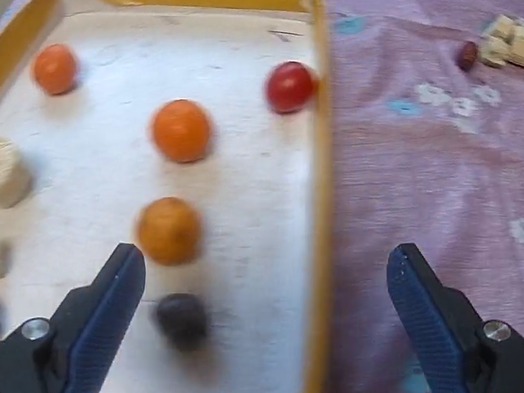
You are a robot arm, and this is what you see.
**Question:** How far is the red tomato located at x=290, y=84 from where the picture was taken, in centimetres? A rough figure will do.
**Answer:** Maybe 23 centimetres.

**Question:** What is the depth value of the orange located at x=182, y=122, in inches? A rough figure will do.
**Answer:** Maybe 8 inches.

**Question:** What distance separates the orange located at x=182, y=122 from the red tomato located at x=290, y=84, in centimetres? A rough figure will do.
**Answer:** approx 7 centimetres

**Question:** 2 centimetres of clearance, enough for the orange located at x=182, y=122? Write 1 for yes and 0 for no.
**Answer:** 0

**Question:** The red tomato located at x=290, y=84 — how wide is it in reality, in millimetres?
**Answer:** About 31 millimetres, judging by the image.

